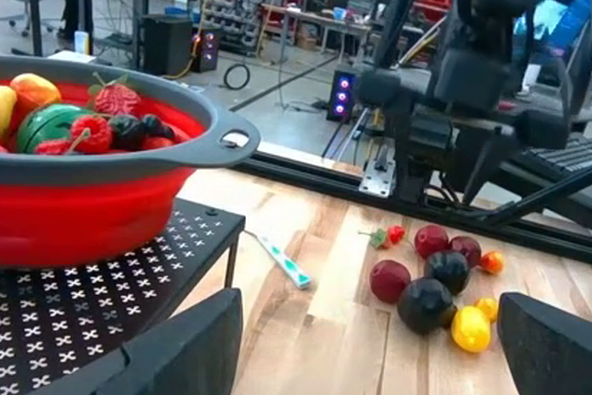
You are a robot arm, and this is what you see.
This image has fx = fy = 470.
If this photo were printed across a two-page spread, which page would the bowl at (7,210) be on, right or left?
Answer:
left
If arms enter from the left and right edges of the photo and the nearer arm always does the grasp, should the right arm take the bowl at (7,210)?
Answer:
no
